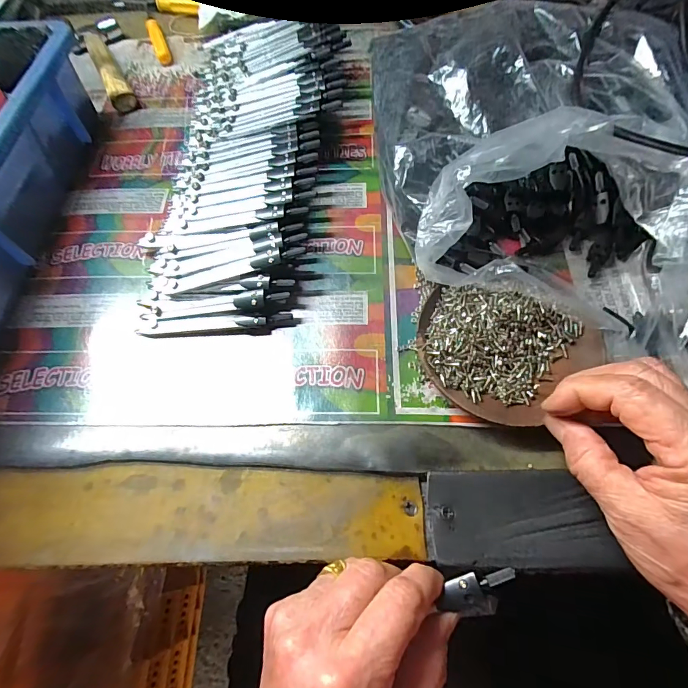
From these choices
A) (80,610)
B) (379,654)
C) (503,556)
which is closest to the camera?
(379,654)

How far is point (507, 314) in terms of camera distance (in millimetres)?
262

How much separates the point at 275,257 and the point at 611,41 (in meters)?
0.324

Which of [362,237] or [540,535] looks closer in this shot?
[540,535]

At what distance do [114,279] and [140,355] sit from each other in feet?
0.239

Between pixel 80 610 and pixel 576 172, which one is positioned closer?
pixel 576 172

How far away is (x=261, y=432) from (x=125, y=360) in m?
0.119

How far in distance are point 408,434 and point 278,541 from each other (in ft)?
0.322

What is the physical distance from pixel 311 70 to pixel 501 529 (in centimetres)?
39.0

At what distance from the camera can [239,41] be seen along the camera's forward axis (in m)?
0.418

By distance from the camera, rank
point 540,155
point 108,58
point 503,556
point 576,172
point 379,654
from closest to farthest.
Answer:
point 379,654 → point 503,556 → point 540,155 → point 576,172 → point 108,58

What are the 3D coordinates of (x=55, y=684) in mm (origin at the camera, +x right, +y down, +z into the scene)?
(-314, 370, 437)

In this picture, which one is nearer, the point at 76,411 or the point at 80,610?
the point at 76,411

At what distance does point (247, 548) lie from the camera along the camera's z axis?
0.228 m

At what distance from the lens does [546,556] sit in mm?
217

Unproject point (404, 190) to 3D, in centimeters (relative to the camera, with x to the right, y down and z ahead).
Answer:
(4.4, -11.0, 28.7)

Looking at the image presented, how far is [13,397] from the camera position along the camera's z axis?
0.283m

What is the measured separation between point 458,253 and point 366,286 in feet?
0.231

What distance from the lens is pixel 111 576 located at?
51.6cm

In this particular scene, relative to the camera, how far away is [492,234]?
1.029ft

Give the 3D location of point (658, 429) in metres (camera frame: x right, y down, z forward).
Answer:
(0.133, 0.036, 0.170)

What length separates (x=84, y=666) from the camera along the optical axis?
46.8 cm

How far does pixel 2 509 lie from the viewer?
0.810 ft
